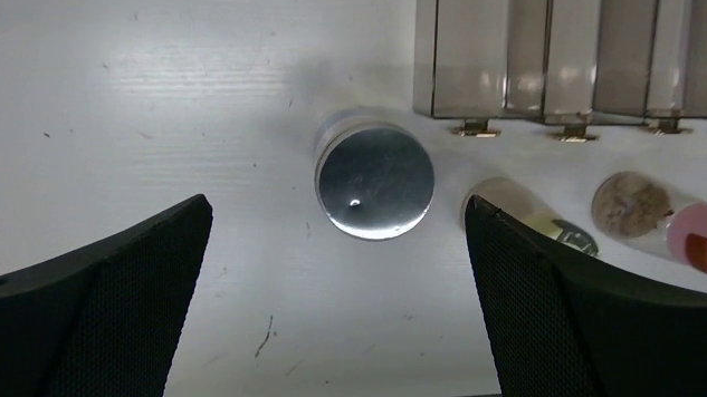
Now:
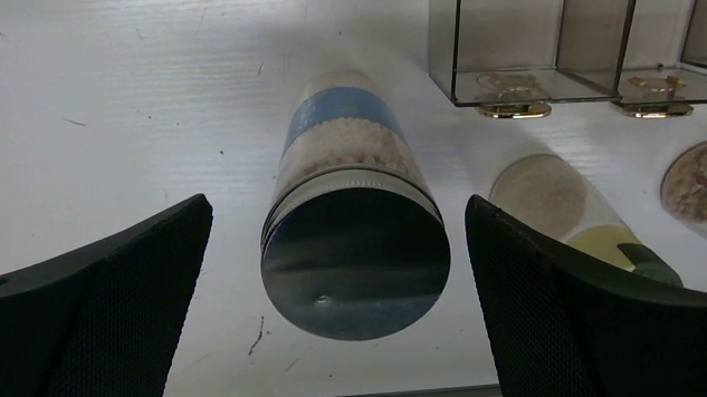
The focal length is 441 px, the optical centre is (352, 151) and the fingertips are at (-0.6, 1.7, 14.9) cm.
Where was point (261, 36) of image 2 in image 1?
[294, 78]
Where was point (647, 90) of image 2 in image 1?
[566, 122]
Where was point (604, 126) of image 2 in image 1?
[542, 157]
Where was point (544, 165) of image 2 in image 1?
[502, 184]
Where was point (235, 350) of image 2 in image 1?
[243, 352]
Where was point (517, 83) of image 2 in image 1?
[477, 112]
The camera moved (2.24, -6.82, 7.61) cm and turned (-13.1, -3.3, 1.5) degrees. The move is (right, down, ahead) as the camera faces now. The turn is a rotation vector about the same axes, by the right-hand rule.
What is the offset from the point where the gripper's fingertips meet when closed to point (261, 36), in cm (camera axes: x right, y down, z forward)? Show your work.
Same point in image 1: (294, 78)
Lens distortion: small
Corrected for the turn = (294, 78) rotated by (13.1, 3.3, -1.5) degrees = (313, -29)
Parallax in y = -29 - 36 = -65 px
Pixels from centre = -29 - 151 = -180 px
Depth = (focal length · move down - pixels from centre · move ahead) / parallax = (441 · (-6.82) - (-180) · 7.61) / (-65) = (-3007.62 - (-1369.8)) / (-65) = -1637.82 / (-65) = 25.2 cm
Right of the camera = (x - centre x) · depth / focal length = (261 - 352) · 25.2 / 441 = -5.2 cm
Down from the camera = (y - centre y) · depth / focal length = (36 - 151) · 25.2 / 441 = -6.6 cm
From the fingertips = (right, down, depth) - fingertips = (-5.2, -6.6, 25.2) - (-0.6, 1.7, 14.9) = (-4.6, -8.3, 10.3) cm
If I closed now, would that point be between the fingertips? no
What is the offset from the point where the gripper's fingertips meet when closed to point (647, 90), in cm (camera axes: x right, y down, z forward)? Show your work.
Same point in image 1: (566, 122)
Lens distortion: small
Corrected for the turn = (566, 122) rotated by (13.1, 3.3, -1.5) degrees = (607, 8)
Parallax in y = 8 - 90 = -82 px
Pixels from centre = 8 - 151 = -143 px
Depth = (focal length · move down - pixels from centre · move ahead) / parallax = (441 · (-6.82) - (-143) · 7.61) / (-82) = (-3007.62 - (-1088.23)) / (-82) = -1919.39 / (-82) = 23.4 cm
Right of the camera ≈ 15.9 cm
Down from the camera ≈ -3.3 cm
From the fingertips = (right, down, depth) - fingertips = (15.9, -3.3, 23.4) - (-0.6, 1.7, 14.9) = (16.5, -5.0, 8.5) cm
If I closed now, would that point be between the fingertips? no
